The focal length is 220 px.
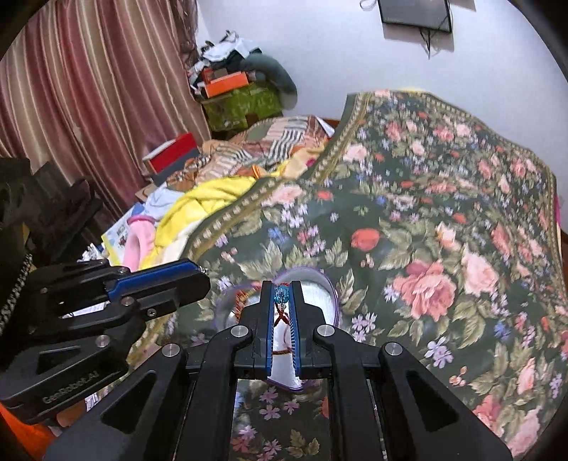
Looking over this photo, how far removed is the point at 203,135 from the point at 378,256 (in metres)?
1.70

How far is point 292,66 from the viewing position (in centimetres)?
120.8

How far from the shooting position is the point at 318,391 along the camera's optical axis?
0.14 meters

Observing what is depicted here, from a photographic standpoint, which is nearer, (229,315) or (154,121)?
(229,315)

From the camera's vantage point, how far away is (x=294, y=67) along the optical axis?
120.6cm

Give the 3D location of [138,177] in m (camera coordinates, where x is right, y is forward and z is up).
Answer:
(-1.013, 1.343, 0.417)

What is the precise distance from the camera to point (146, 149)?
4.408 ft

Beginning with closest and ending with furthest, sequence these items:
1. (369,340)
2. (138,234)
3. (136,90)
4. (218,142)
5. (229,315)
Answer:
(369,340)
(229,315)
(138,234)
(218,142)
(136,90)

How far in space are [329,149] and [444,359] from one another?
459 millimetres

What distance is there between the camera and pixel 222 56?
104.9 cm

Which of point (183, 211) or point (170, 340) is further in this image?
point (183, 211)

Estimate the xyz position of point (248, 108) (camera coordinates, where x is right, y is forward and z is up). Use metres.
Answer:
(-0.186, 1.276, 0.834)

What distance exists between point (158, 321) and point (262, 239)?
169 millimetres

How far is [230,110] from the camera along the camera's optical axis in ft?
4.21

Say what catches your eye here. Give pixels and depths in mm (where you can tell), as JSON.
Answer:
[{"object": "purple-rimmed tray", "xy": [319, 283], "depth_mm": 168}, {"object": "striped curtain", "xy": [88, 88]}]

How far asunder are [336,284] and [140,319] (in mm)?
160

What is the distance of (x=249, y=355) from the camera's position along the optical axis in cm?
6.4

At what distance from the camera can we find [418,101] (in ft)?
1.45
